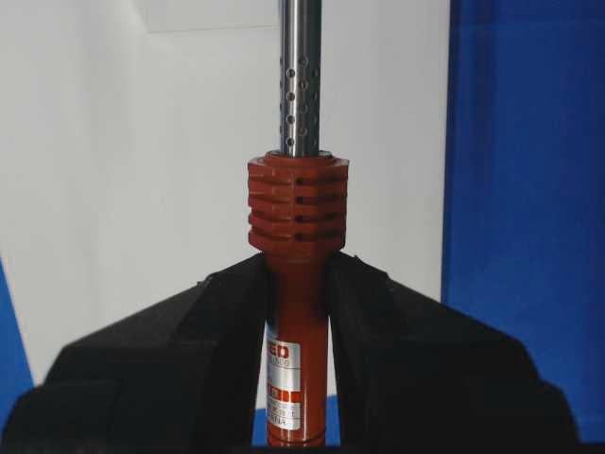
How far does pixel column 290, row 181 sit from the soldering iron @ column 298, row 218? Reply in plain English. I'd say 0.9 cm.
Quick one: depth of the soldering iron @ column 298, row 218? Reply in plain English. Its depth is about 14.7 cm.
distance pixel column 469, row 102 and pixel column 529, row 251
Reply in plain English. Looks like 10.2 cm.
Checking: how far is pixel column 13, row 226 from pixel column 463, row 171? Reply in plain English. Best guess: 23.4 cm.
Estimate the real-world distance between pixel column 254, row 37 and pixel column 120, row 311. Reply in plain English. Somewhere around 15.8 cm.
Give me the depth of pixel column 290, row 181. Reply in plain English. Estimated at 14.4 cm.
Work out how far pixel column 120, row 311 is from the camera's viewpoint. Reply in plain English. About 32.9 cm from the camera.
